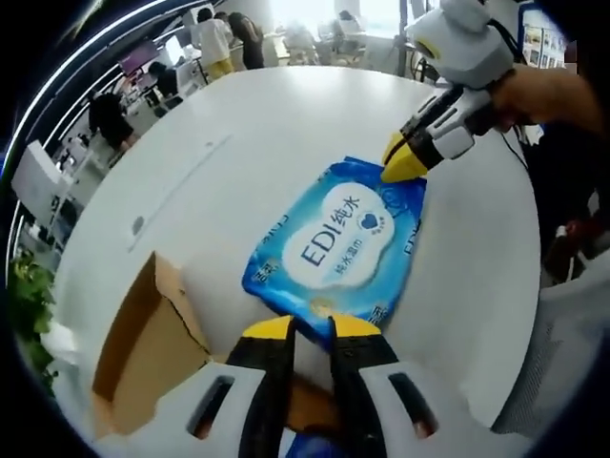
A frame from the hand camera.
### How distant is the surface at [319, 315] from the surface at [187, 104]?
87.4 cm

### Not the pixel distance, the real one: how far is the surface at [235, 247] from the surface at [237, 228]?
2.5 cm

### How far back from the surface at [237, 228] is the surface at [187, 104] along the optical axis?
35.3 cm

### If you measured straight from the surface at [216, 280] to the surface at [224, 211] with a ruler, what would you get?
9.1 cm

